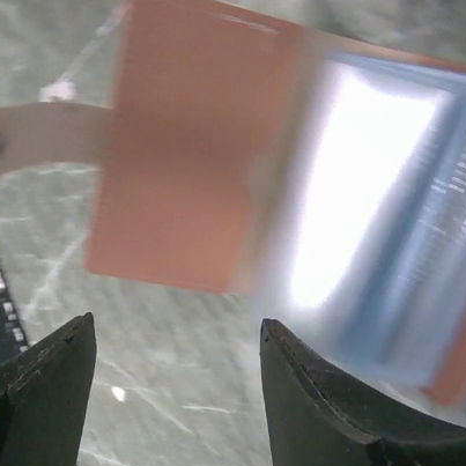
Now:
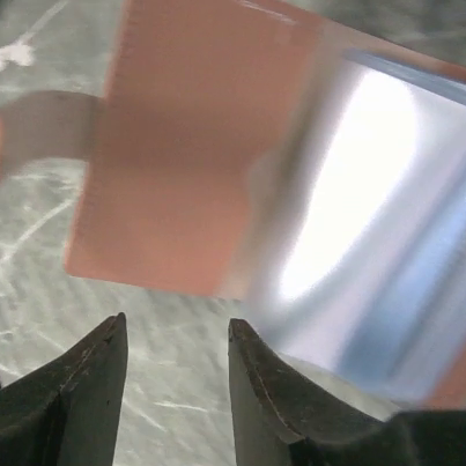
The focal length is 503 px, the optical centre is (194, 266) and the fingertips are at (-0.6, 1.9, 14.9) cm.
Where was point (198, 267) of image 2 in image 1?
[209, 265]
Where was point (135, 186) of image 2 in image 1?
[144, 186]
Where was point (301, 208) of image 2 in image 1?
[299, 202]
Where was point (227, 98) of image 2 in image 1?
[220, 104]
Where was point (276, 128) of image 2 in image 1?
[269, 130]
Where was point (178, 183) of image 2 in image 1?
[183, 183]
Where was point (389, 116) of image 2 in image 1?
[367, 109]
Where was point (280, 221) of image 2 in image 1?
[280, 217]
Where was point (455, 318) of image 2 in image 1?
[446, 303]
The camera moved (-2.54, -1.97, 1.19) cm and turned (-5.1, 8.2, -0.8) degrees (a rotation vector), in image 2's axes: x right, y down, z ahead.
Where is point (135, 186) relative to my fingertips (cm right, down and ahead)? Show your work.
Same point in image 1: (144, 186)
Lens distortion: small
Without the rotation = (144, 186) rotated by (5.1, -8.2, 0.8) degrees = (70, 135)
Disparity in x = 70 - 135 = -65 px
Pixels from centre = 70 - 194 = -124 px
Depth = (focal length * move right - pixels from centre * move ahead) / disparity = (503 * (-2.54) - (-124) * 1.19) / (-65) = (-1277.62 - (-147.56)) / (-65) = -1130.06 / (-65) = 17.4 cm
Right of the camera = (x - centre x) * depth / focal length = (135 - 194) * 17.4 / 503 = -2.0 cm
Down from the camera = (y - centre y) * depth / focal length = (186 - 266) * 17.4 / 503 = -2.8 cm
Offset = (right, down, depth) - fingertips = (-2.0, -2.8, 17.4) - (-0.6, 1.9, 14.9) = (-1.4, -4.7, 2.5) cm
Is that point where the fingertips would close? no
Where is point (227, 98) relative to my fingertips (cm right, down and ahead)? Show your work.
Same point in image 1: (220, 104)
Lens distortion: small
Without the rotation = (220, 104) rotated by (5.1, -8.2, 0.8) degrees = (150, 52)
Disparity in x = 150 - 227 = -77 px
Pixels from centre = 150 - 194 = -44 px
Depth = (focal length * move right - pixels from centre * move ahead) / disparity = (503 * (-2.54) - (-44) * 1.19) / (-77) = (-1277.62 - (-52.36)) / (-77) = -1225.26 / (-77) = 15.9 cm
Right of the camera = (x - centre x) * depth / focal length = (227 - 194) * 15.9 / 503 = 1.0 cm
Down from the camera = (y - centre y) * depth / focal length = (98 - 266) * 15.9 / 503 = -5.3 cm
Offset = (right, down, depth) - fingertips = (1.0, -5.3, 15.9) - (-0.6, 1.9, 14.9) = (1.6, -7.2, 1.0) cm
Is that point where the fingertips would close? no
